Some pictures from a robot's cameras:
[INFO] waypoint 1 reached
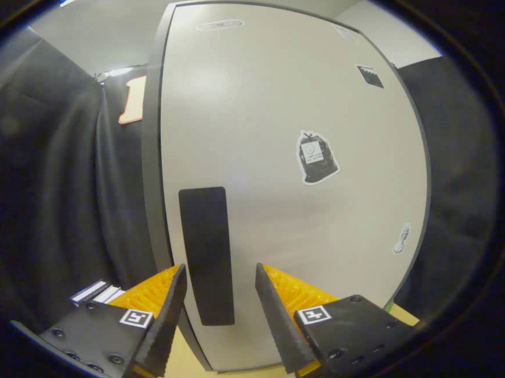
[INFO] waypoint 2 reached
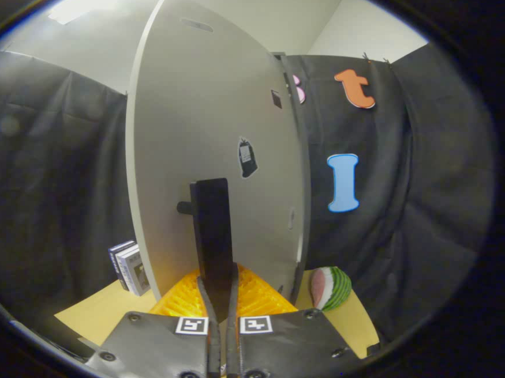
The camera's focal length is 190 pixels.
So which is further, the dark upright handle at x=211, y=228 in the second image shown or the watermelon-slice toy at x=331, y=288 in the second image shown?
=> The more distant is the watermelon-slice toy.
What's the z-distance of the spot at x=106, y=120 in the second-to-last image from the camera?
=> 56.8 centimetres from the camera.
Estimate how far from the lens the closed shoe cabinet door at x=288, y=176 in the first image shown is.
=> It's roughly 15.2 centimetres from the lens.
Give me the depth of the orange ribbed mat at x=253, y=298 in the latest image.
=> 9.1 centimetres, roughly.
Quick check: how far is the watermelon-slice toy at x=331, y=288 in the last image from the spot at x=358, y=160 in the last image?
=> It comes to 42.1 centimetres.
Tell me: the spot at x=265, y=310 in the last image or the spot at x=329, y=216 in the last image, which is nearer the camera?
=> Looks like the spot at x=265, y=310 in the last image.
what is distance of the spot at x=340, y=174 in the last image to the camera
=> Looks like 54.4 centimetres.
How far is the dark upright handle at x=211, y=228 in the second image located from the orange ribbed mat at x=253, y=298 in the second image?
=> Estimated: 5.4 centimetres.
